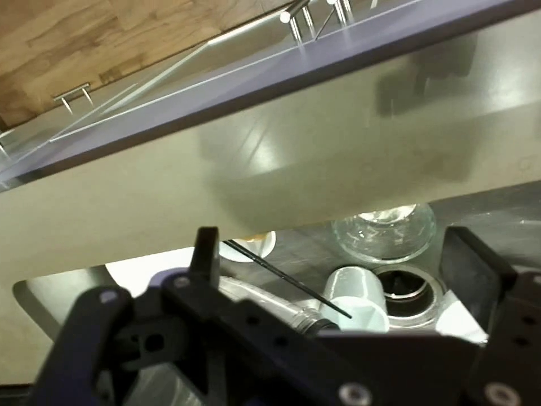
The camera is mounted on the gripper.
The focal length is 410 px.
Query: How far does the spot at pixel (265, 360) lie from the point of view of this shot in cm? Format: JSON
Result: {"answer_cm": 8.0}
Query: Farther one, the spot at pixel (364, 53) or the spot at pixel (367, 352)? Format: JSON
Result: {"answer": "spot at pixel (364, 53)"}
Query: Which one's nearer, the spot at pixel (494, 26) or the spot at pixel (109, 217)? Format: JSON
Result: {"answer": "spot at pixel (494, 26)"}
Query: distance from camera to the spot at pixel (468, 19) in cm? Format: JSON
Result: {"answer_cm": 21.8}
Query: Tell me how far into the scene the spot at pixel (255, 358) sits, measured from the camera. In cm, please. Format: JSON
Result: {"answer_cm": 8.1}
